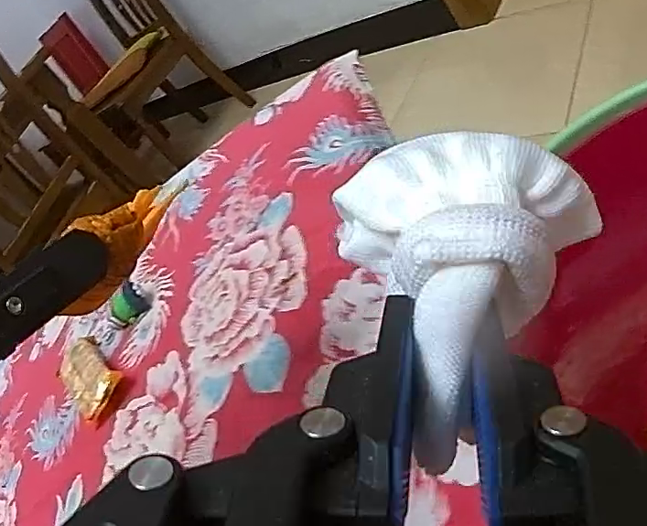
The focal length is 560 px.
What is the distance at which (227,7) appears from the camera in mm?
1854

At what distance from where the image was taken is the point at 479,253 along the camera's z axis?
0.115 m

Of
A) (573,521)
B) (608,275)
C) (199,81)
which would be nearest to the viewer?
(573,521)

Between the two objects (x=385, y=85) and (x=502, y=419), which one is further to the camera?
(x=385, y=85)

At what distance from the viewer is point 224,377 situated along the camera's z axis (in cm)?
33.0

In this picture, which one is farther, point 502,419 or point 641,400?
point 641,400

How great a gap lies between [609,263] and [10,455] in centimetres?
55.4

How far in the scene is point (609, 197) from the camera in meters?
0.316

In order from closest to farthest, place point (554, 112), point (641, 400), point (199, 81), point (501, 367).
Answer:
1. point (501, 367)
2. point (641, 400)
3. point (554, 112)
4. point (199, 81)

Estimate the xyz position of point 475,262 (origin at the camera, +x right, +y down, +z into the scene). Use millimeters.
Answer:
(32, 0, 115)

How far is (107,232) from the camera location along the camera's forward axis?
6.91 inches

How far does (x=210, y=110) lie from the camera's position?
2344 millimetres

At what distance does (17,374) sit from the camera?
1.836ft

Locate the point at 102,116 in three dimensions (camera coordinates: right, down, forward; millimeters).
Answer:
(-766, -456, 1758)

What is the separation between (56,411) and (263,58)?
1.802m

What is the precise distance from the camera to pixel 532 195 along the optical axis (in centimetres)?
12.6

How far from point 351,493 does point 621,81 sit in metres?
1.168

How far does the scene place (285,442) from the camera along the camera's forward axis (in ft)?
0.261

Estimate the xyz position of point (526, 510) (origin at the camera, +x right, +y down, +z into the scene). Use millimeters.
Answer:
(25, 34, 67)

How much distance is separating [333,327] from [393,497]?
223 millimetres

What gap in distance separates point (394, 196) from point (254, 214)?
0.970ft

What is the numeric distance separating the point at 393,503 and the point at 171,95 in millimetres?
2466

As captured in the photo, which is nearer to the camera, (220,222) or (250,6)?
(220,222)
